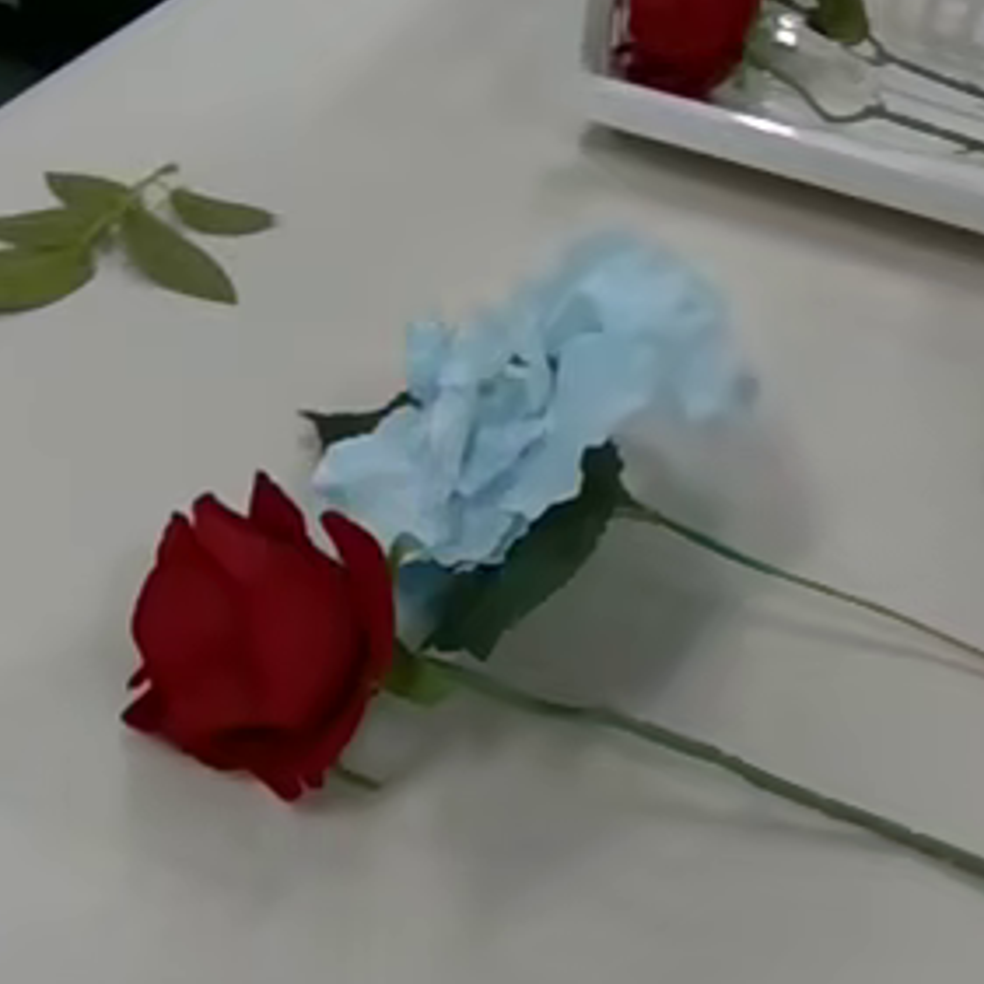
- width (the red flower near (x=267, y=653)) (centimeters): 7
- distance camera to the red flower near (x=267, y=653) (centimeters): 38
